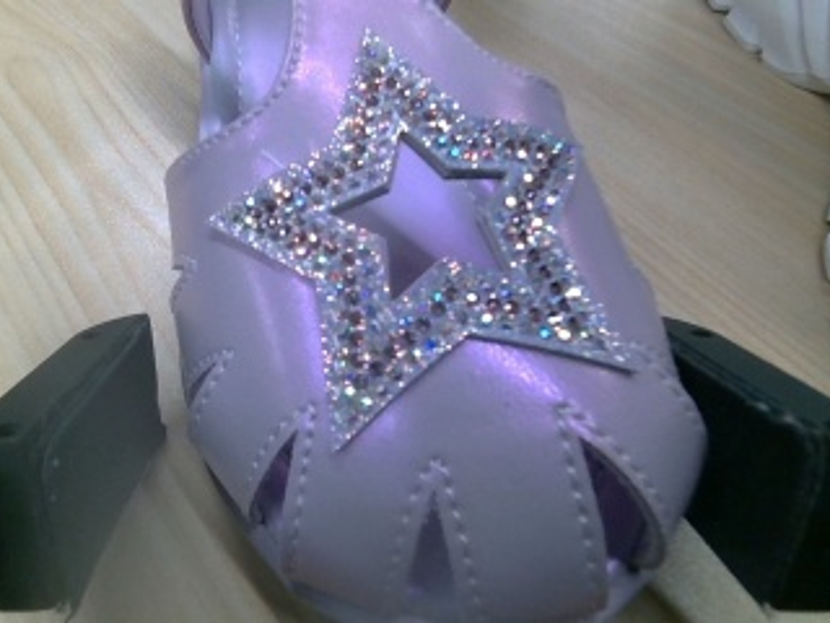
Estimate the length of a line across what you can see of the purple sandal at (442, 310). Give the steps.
True size ≈ 5.5 cm
Edges: (175, 310), (654, 310)
Size in pixels = 654 − 175 = 479 px
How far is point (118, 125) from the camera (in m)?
0.138
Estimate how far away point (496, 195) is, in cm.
6.2
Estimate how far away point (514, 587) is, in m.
0.054
